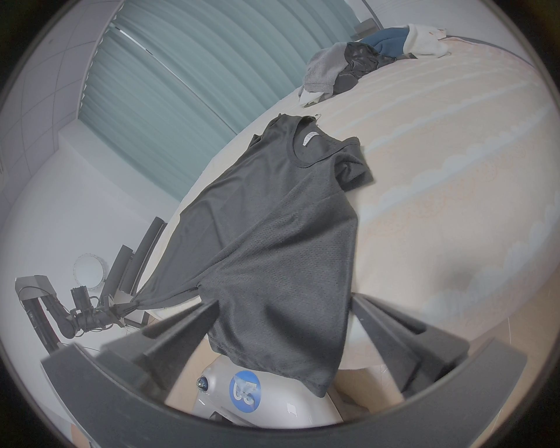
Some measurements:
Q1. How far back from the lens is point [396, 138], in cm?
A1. Close to 11.5cm.

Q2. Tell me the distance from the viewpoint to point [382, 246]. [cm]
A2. I'd say 8.4cm.

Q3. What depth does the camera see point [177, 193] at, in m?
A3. 2.320m, roughly.

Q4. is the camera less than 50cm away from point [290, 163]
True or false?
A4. true

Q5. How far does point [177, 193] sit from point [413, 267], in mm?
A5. 2991mm

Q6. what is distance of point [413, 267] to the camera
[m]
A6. 0.066m or so.

